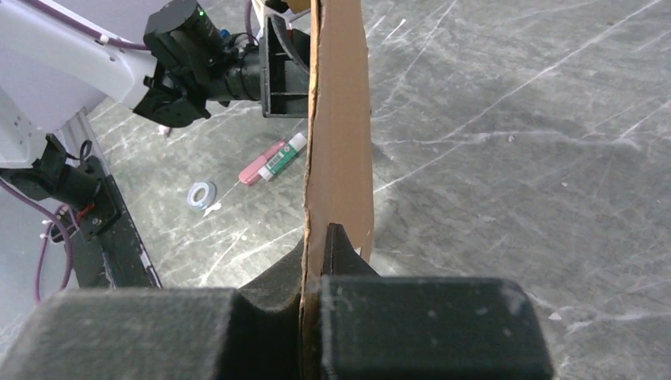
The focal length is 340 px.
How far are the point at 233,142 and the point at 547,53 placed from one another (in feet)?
1.52

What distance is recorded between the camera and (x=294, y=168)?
19.36 inches

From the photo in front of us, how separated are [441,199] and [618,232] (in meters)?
0.17

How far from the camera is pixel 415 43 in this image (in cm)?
51.5

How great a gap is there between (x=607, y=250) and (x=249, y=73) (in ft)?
1.31

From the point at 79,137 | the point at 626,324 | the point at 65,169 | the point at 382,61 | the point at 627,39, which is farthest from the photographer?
the point at 79,137

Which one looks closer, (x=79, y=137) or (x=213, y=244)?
(x=213, y=244)

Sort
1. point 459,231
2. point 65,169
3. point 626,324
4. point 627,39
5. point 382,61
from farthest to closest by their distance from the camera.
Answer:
point 65,169
point 382,61
point 627,39
point 459,231
point 626,324

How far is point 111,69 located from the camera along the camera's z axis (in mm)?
372

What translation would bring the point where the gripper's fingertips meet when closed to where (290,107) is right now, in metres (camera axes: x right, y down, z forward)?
(-0.047, -0.103, 0.209)

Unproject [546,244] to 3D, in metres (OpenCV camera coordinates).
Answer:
(0.201, 0.055, 0.335)

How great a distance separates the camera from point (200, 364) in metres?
0.03

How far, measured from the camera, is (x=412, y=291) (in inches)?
1.29

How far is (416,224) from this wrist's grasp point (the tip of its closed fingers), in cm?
25.9

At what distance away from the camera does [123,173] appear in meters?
0.63

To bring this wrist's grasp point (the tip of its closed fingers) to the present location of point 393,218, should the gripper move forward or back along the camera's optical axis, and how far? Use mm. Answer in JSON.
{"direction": "forward", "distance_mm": 254}

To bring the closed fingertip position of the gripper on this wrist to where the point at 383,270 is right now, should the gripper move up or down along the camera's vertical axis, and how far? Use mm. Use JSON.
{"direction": "down", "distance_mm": 72}

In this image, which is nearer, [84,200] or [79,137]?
[84,200]

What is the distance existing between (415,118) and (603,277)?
0.27 metres

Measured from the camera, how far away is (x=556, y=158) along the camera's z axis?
1.206ft

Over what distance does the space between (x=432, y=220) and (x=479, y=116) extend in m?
0.15

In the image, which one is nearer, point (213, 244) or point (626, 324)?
point (626, 324)

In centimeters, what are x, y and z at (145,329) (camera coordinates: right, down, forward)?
(-1.8, 1.3, 3.1)

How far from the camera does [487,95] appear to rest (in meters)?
0.43

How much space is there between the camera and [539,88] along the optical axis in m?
0.41

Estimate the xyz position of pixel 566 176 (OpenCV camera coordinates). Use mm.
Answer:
(235, -12, 356)

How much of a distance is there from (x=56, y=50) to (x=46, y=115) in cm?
55.1
